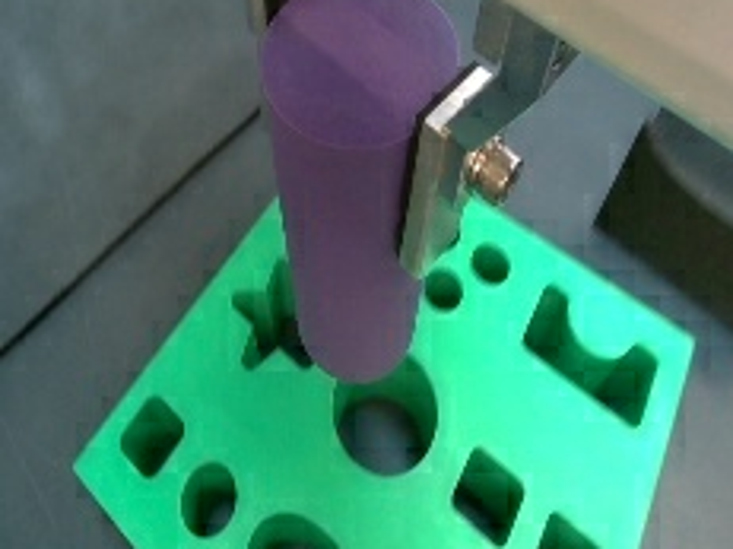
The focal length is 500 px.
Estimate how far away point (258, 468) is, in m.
0.240
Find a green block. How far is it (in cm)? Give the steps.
Position in the image: (544, 401)
Edge pixels: (93, 439), (667, 439)
Span in pixels = 667 − 93 = 574 px
True span ≈ 28.2 cm
Distance = focal length × true span / span in pixels = 500 × 28.2 / 574 = 24.6 cm
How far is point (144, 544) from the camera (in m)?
0.226
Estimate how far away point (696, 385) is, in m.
0.300
